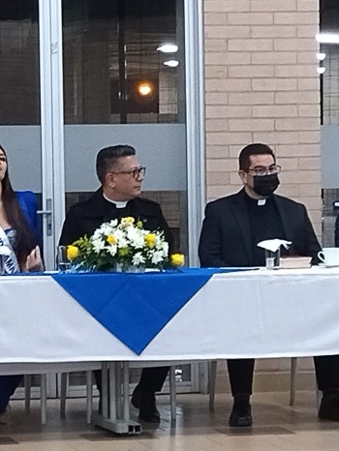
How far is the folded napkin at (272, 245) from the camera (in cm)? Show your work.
Edges: (257, 246), (291, 242)
Actual span ≈ 17.2 cm
Span in pixels = √((291 - 257)² + (246 - 242)²) = 34 px
Focal length ≈ 1490 px
Distance = focal length × actual span / span in pixels = 1490 × 17.2 / 34 = 753.8 cm
